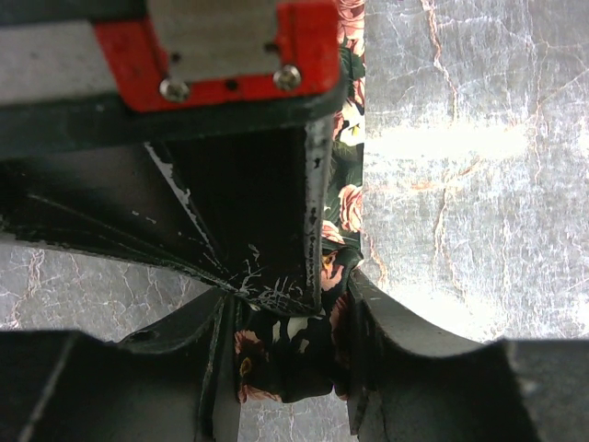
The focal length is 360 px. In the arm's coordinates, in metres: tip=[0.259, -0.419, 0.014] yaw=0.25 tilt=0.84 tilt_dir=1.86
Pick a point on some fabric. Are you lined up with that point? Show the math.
Fabric: pixel (291, 359)
Going straight down, the gripper lands at: (295, 267)
Gap right in the picture ≈ 0.000 m
Gap up in the picture ≈ -0.023 m
Picture right, in the arm's axes = (cos(yaw), sin(yaw)) = (cos(0.25), sin(0.25)) = (0.969, 0.247)
Picture up, in the arm's axes = (-sin(yaw), cos(yaw)) = (-0.247, 0.969)
Move = gap right × picture right + gap up × picture up = 0.000 × (0.969, 0.247) + (-0.023) × (-0.247, 0.969) = (0.006, -0.022) m
Goal = tip + move = (0.259, -0.419) + (0.006, -0.022) = (0.265, -0.441) m
Length of the move = √(0.006² + (-0.022)²) = 0.023 m
Lined up (within 0.02 m)? 0.023 ≥ 0.02, so no
